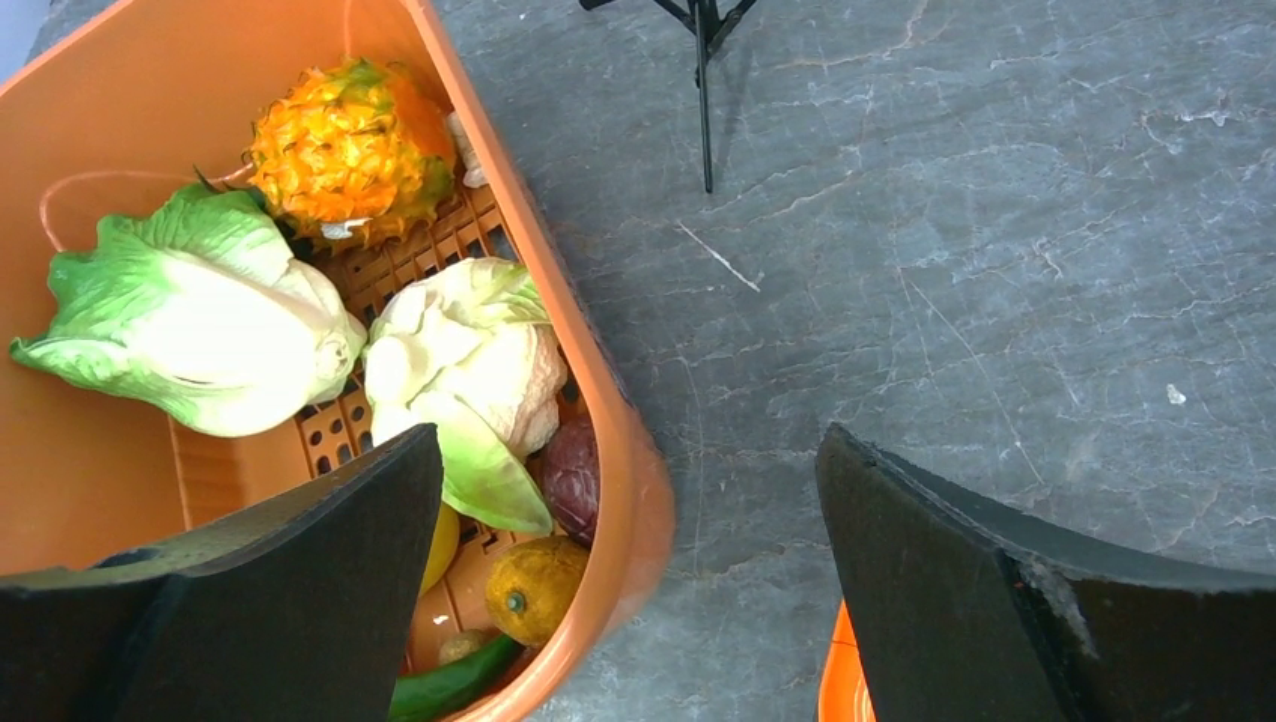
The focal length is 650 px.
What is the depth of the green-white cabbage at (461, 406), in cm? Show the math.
True span ~ 11.5 cm
Opposite edges: (451, 506), (476, 259)
Span in the image = sqrt((476 - 451)**2 + (506 - 259)**2) = 248 px
Depth = focal length * true span / span in the image = 650 * 11.5 / 248 = 30.1 cm
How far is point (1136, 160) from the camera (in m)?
0.330
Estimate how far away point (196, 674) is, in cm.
6.6
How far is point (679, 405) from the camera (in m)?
0.360
